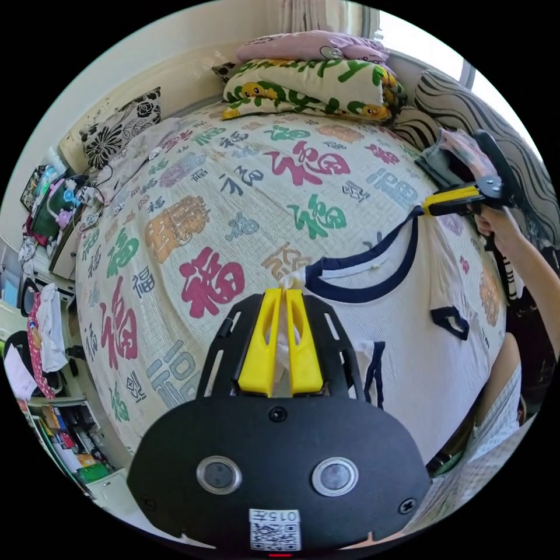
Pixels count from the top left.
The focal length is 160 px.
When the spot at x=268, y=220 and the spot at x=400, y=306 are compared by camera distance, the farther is the spot at x=268, y=220.
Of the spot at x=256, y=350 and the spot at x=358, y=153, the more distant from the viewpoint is the spot at x=358, y=153.
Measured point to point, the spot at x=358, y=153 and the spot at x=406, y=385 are 63.3 centimeters apart.
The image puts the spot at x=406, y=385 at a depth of 21.1 centimeters.
